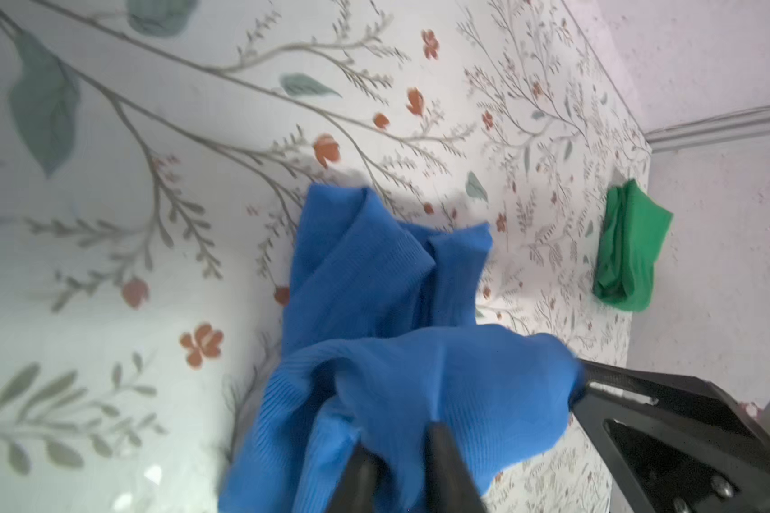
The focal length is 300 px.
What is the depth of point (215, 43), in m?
0.128
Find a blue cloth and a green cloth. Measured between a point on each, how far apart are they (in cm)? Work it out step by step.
Blue cloth: at (371, 258), depth ≈ 15.7 cm
Green cloth: at (636, 218), depth ≈ 43.3 cm
Offset in the image plane ≈ 35.1 cm
Depth offset = 43.3 − 15.7 = 27.6 cm
Total distance = √(offset in the image plane² + depth offset²) = √(35.1² + 27.6²) = 44.7 cm
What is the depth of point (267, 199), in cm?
14.5
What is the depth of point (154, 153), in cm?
11.8
